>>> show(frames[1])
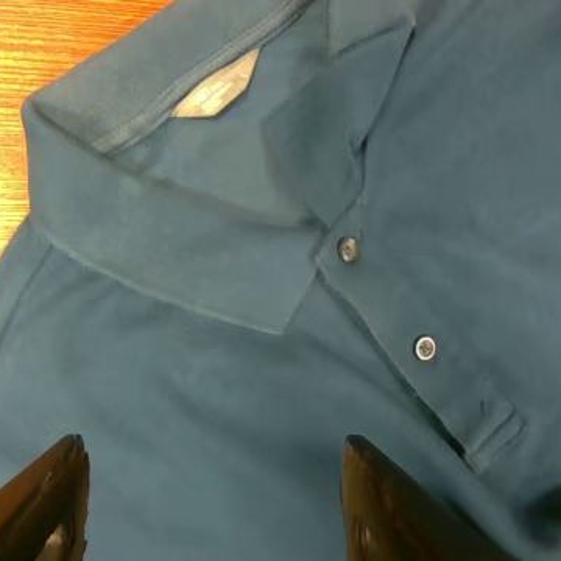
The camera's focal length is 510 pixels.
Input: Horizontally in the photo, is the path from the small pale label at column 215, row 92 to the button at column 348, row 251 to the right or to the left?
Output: right
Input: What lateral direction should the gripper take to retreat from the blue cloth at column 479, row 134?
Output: left
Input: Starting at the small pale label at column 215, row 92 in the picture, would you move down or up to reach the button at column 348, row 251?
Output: down
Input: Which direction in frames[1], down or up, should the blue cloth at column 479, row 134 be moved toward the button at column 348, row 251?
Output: down
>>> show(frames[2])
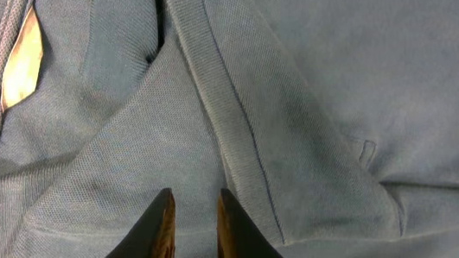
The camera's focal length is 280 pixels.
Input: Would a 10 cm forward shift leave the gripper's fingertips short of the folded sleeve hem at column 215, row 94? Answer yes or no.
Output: no
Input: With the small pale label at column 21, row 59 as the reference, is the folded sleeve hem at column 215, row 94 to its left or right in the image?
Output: right
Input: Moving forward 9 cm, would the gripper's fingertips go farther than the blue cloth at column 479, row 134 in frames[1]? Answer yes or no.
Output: no
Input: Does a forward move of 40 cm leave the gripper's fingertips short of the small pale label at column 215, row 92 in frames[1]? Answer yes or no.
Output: no
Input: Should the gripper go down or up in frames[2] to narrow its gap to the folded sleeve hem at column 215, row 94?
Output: up
